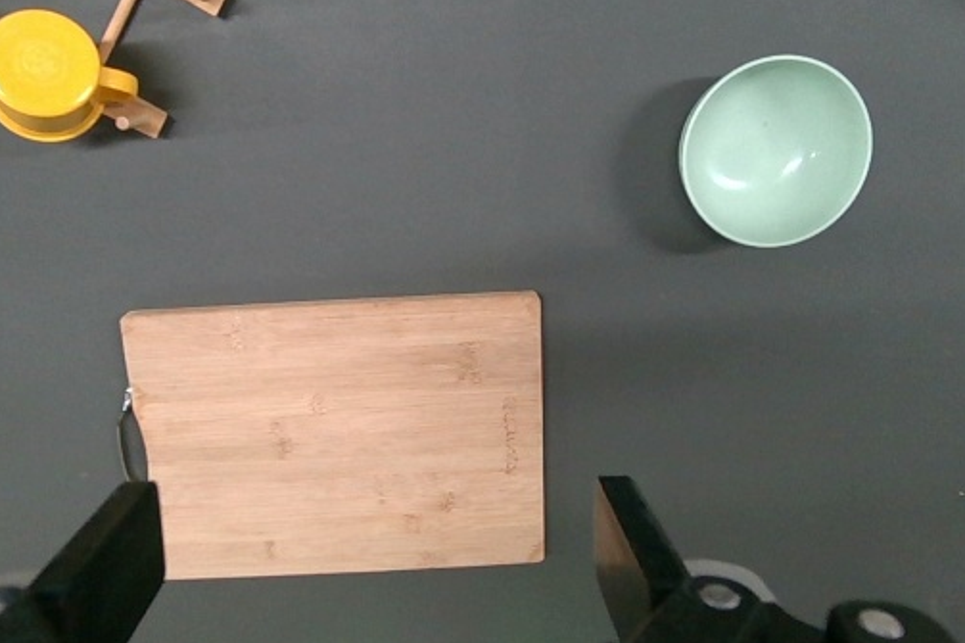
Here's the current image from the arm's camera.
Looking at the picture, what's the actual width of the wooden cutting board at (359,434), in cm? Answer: 32 cm
